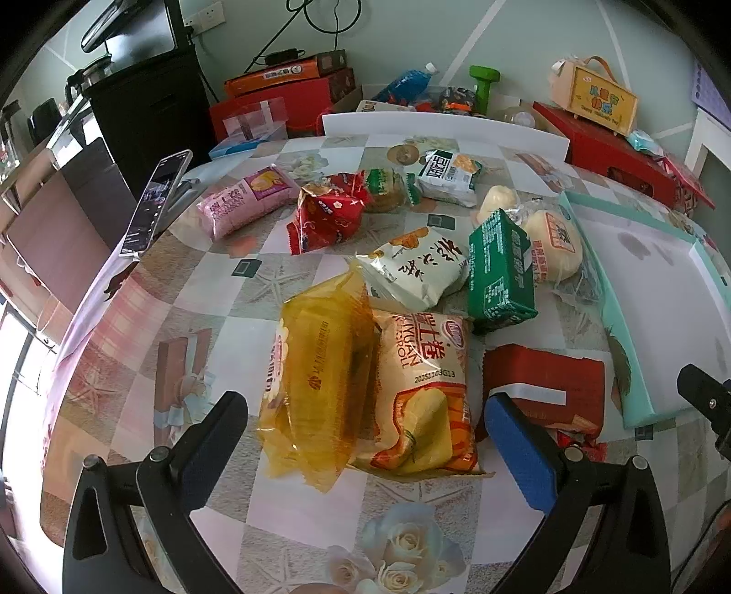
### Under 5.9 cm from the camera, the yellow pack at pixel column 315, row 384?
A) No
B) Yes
A

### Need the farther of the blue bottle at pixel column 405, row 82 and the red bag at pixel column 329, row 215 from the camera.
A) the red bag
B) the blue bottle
B

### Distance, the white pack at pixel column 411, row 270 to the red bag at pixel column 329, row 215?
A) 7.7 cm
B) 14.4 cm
A

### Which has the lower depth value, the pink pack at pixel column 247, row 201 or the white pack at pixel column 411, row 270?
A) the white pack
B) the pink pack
A

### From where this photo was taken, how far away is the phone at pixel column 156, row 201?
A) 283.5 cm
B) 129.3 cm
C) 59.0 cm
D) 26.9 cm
D

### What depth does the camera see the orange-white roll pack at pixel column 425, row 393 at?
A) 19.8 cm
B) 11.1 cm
B

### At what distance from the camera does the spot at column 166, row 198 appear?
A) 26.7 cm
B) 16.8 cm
A

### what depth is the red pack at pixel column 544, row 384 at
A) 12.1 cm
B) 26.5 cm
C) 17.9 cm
A

